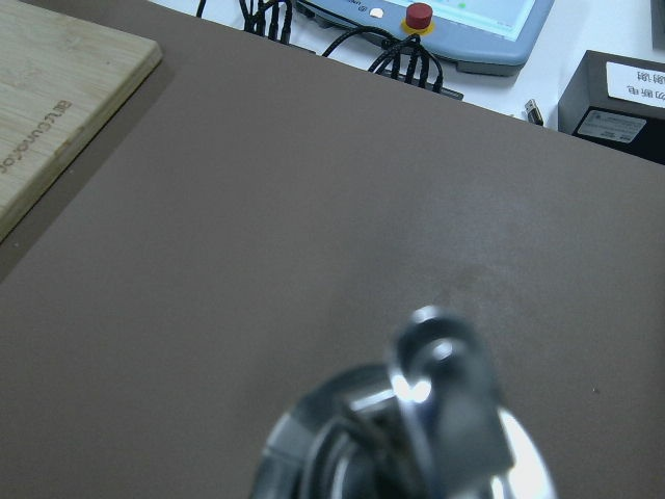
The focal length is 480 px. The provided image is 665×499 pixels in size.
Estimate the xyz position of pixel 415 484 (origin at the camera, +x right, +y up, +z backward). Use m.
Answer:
(0.031, -0.092, -0.186)

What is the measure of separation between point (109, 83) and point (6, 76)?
0.264 ft

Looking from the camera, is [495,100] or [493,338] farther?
[495,100]

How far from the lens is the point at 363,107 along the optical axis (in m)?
0.372

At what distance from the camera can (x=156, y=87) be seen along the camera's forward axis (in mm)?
380

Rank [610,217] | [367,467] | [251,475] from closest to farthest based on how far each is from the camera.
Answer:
[367,467] → [251,475] → [610,217]

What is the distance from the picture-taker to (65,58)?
37.1cm

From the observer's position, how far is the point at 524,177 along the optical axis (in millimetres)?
341

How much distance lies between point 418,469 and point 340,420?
41mm

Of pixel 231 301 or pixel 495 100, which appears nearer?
pixel 231 301

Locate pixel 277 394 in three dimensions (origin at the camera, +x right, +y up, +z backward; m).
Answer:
(-0.030, -0.080, -0.263)

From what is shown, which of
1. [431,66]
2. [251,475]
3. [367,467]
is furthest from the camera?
[431,66]

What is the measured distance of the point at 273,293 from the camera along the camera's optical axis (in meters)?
0.293

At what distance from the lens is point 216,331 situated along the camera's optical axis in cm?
28.0

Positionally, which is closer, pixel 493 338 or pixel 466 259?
pixel 493 338

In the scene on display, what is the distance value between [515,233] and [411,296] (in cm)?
8.6

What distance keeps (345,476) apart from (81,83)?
331 millimetres

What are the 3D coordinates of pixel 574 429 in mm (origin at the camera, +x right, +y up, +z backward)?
(128, -97, -256)

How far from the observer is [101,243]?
1.011 feet

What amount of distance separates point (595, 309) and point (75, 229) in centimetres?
33.2

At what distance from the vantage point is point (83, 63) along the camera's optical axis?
368mm

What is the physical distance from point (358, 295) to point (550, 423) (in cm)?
12.5

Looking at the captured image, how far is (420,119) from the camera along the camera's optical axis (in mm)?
368
